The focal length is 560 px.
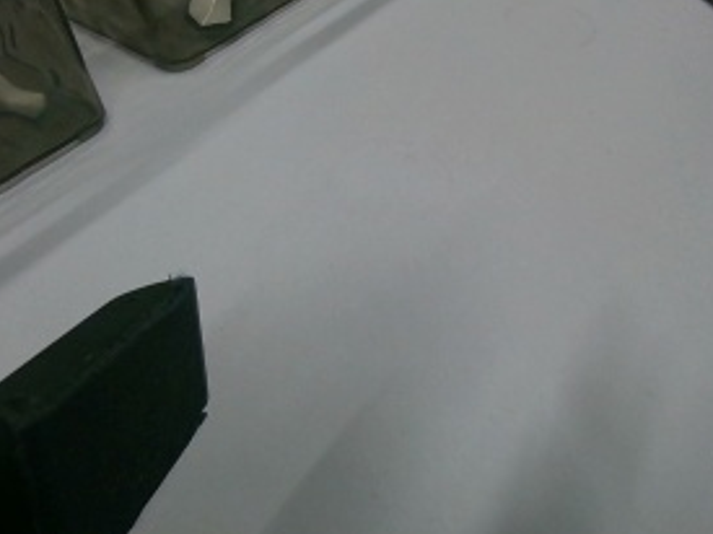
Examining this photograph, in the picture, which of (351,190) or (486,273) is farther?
(351,190)

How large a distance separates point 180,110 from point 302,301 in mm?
94

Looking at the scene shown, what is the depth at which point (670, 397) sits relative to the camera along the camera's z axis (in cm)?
13.4

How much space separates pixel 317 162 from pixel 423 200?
0.038m

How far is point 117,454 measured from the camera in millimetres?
70

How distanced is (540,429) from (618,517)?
2.5 centimetres

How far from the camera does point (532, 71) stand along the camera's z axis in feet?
0.712

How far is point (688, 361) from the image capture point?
139mm

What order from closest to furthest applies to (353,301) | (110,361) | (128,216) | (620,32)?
(110,361) → (353,301) → (128,216) → (620,32)

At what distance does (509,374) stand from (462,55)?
0.141m

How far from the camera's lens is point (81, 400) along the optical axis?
64 millimetres

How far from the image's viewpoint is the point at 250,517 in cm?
12.3

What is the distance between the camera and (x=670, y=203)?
173 millimetres

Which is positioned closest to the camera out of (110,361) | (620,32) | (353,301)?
(110,361)

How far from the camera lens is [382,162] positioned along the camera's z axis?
18.7cm

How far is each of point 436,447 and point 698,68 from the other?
19.5 cm

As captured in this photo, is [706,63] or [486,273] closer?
[486,273]

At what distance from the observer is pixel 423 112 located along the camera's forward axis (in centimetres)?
20.2

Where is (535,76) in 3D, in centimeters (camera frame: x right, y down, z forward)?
(7.1, -7.5, 21.5)

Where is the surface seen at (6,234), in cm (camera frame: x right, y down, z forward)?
(-9.9, -0.9, 17.3)

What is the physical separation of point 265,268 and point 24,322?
0.062m

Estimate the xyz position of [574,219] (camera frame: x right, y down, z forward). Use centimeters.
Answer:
(6.9, -1.5, 17.0)
